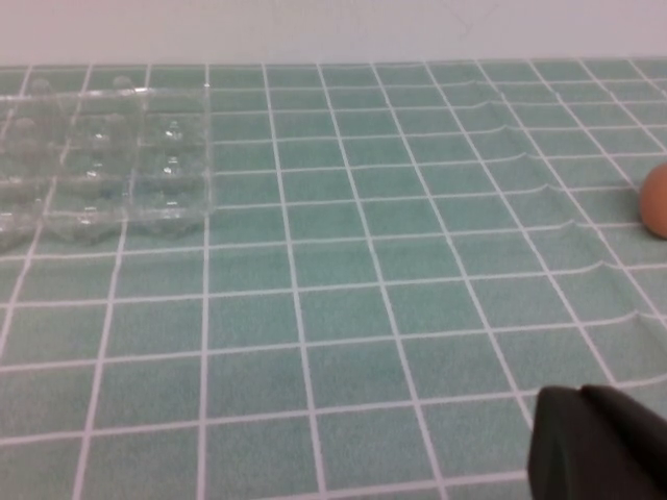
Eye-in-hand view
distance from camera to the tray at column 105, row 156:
40.7 centimeters.
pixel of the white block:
Not visible.
